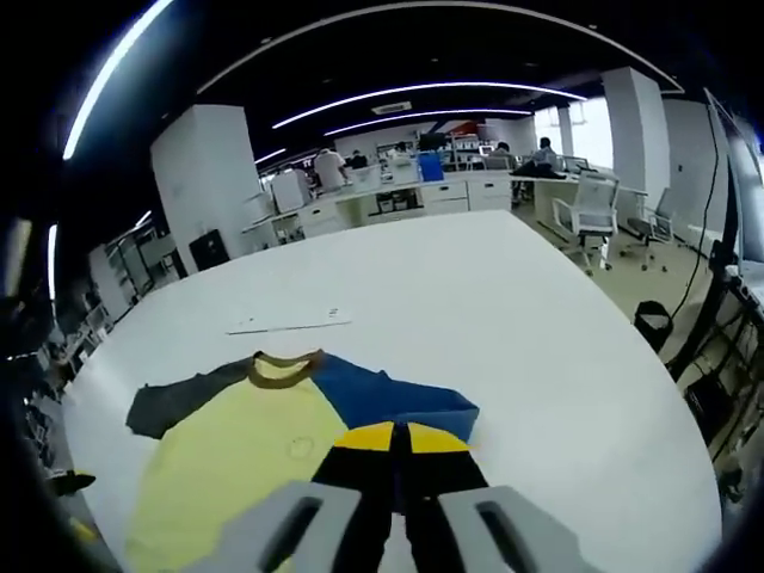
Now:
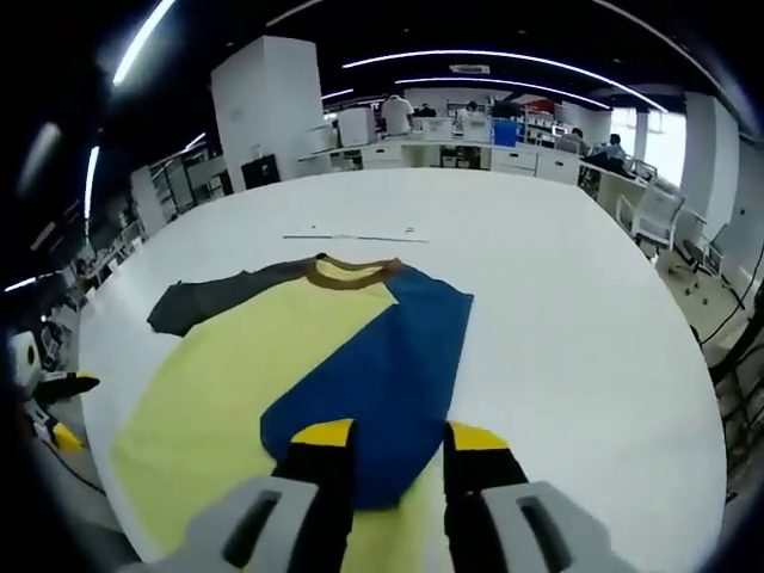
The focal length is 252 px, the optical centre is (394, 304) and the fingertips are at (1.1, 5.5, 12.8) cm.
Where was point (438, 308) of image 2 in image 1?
[360, 394]
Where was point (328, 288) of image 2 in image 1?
[267, 388]
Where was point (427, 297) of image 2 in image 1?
[351, 385]
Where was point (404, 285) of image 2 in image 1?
[328, 378]
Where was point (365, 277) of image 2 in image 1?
[296, 373]
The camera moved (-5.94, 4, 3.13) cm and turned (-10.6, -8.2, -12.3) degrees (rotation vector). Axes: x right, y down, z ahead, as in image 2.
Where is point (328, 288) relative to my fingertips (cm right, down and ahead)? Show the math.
Same point in image 1: (267, 388)
Lens distortion: too large to triangulate
Estimated depth ≈ 29.5 cm
Right of the camera ≈ -7.9 cm
Down from the camera ≈ -2.0 cm
From the fingertips = (right, down, depth) - fingertips = (-7.9, -2.0, 29.5) - (1.1, 5.5, 12.8) = (-9.0, -7.5, 16.7) cm
Would the fingertips close on that exact spot? no
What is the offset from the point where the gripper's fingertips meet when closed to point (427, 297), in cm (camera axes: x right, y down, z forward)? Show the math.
Same point in image 1: (351, 385)
Lens distortion: too large to triangulate
Estimated depth ≈ 26.4 cm
Right of the camera = (x - centre x) * depth / focal length = (427 - 394) * 26.4 / 252 = 3.5 cm
Down from the camera = (y - centre y) * depth / focal length = (297 - 304) * 26.4 / 252 = -0.7 cm
From the fingertips = (right, down, depth) - fingertips = (3.5, -0.7, 26.4) - (1.1, 5.5, 12.8) = (2.4, -6.2, 13.6) cm
Would the fingertips close on that exact spot? no
